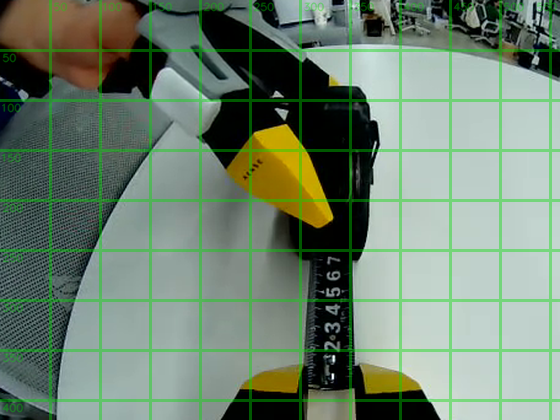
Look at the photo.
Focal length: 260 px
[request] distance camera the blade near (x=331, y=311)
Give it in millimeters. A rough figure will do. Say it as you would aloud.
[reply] one hundred eighteen millimetres
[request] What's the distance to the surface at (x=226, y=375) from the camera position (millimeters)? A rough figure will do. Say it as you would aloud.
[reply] one hundred twenty-five millimetres
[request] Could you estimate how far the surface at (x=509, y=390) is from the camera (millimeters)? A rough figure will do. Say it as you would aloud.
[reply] seventy-two millimetres
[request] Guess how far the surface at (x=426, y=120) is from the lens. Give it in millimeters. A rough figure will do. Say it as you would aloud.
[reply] two hundred thirty-three millimetres
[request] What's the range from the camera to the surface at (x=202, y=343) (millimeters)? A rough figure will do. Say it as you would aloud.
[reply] one hundred forty-one millimetres
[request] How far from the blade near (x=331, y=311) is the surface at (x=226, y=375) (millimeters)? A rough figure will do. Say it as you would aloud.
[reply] seventy-two millimetres
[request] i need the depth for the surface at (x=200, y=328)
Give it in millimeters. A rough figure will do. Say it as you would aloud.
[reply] one hundred forty-eight millimetres
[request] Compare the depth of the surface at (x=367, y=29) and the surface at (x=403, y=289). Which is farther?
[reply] the surface at (x=367, y=29)
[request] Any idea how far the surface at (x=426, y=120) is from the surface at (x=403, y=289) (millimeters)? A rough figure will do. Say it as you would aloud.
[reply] one hundred ninety-three millimetres
